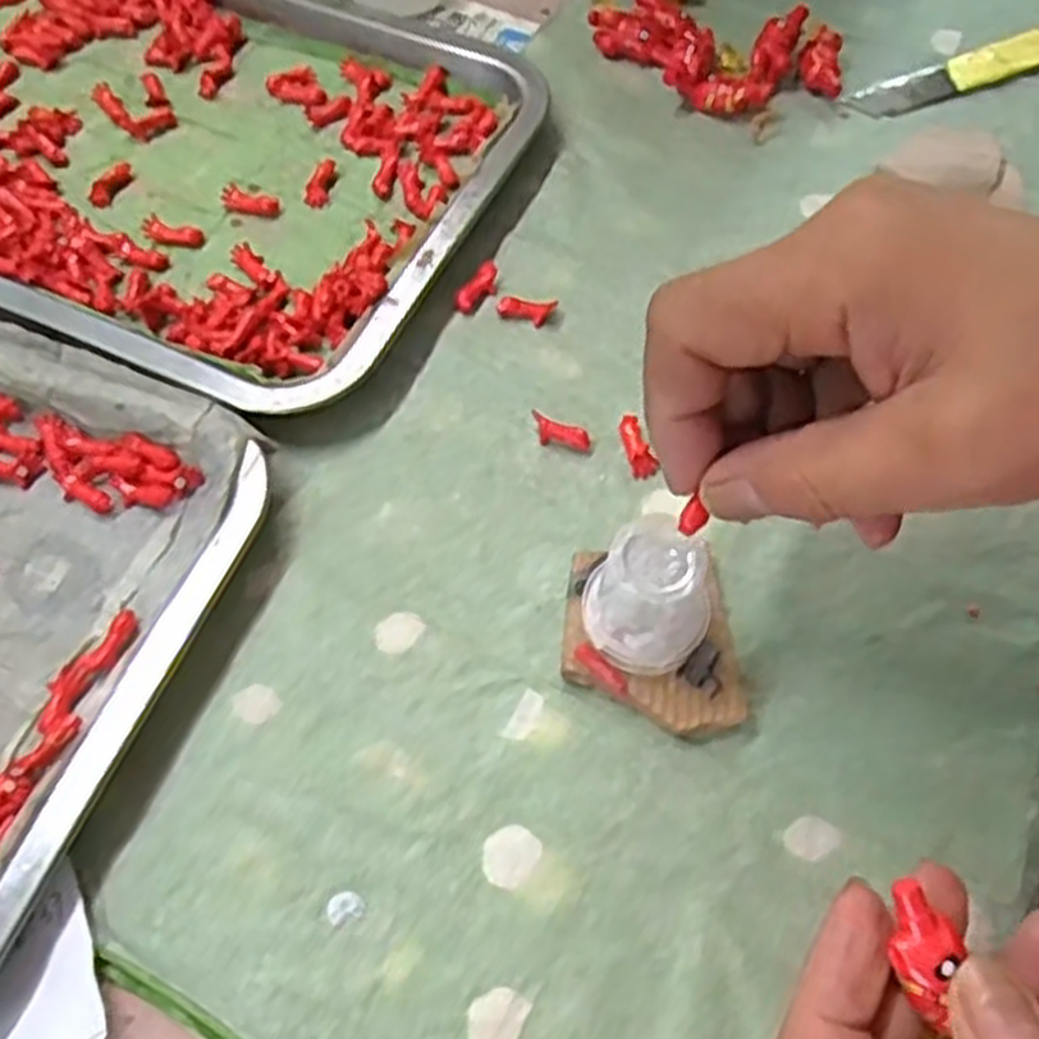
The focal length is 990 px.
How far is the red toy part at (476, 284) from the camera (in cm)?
38.4
